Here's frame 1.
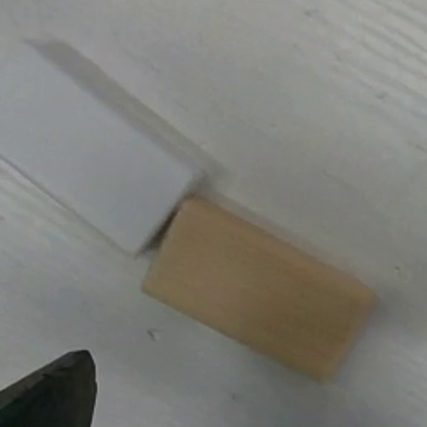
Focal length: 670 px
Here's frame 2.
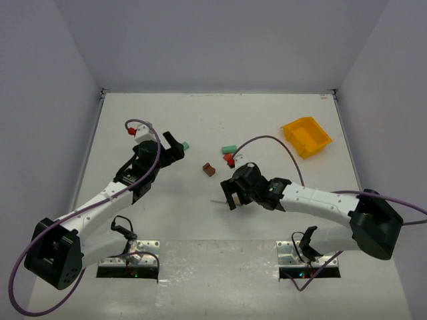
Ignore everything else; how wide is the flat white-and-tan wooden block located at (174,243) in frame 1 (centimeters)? 3.1 cm.
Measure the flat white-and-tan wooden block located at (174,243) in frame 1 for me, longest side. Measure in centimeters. 5.9 cm.
